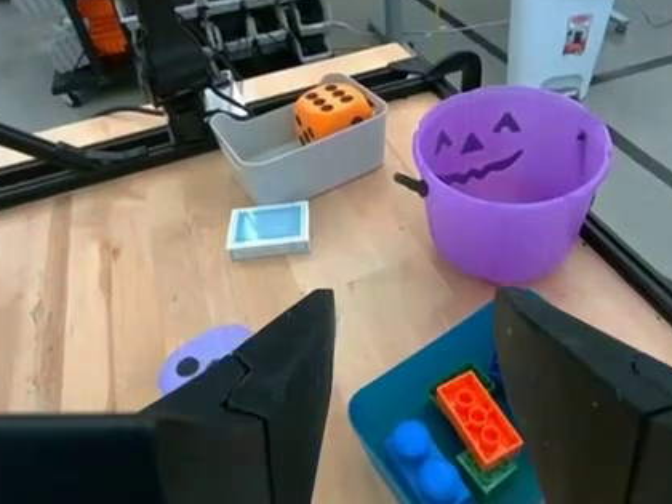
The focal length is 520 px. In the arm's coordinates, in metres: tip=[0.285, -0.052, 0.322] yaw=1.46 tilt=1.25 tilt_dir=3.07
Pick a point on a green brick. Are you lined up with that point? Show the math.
Green brick: pixel (490, 479)
Going straight down, the gripper lands: below the image
Gap right in the image ≈ 0.050 m
Gap up in the image ≈ 0.094 m
Image right, in the arm's axes = (cos(yaw), sin(yaw)) = (cos(1.46), sin(1.46)) = (0.111, 0.994)
Image up, in the arm's axes = (-sin(yaw), cos(yaw)) = (-0.994, 0.111)
Move = gap right × image right + gap up × image up = 0.050 × (0.111, 0.994) + 0.094 × (-0.994, 0.111) = (-0.088, 0.060) m
Target = tip + move = (0.285, -0.052) + (-0.088, 0.060) = (0.197, 0.008) m
Length of the move = √((-0.088)² + 0.060²) = 0.107 m
Lined up (within 0.02 m)? 0.107 ≥ 0.02, so no
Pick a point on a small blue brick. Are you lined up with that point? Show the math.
Small blue brick: pixel (429, 472)
Going straight down, the gripper lands: below the image
Gap right in the image ≈ 0.006 m
Gap up in the image ≈ 0.083 m
Image right, in the arm's axes = (cos(yaw), sin(yaw)) = (cos(1.46), sin(1.46)) = (0.111, 0.994)
Image up, in the arm's axes = (-sin(yaw), cos(yaw)) = (-0.994, 0.111)
Move = gap right × image right + gap up × image up = 0.006 × (0.111, 0.994) + 0.083 × (-0.994, 0.111) = (-0.082, 0.015) m
Target = tip + move = (0.285, -0.052) + (-0.082, 0.015) = (0.203, -0.037) m
Length of the move = √((-0.082)² + 0.015²) = 0.083 m
Lined up (within 0.02 m)? 0.083 ≥ 0.02, so no
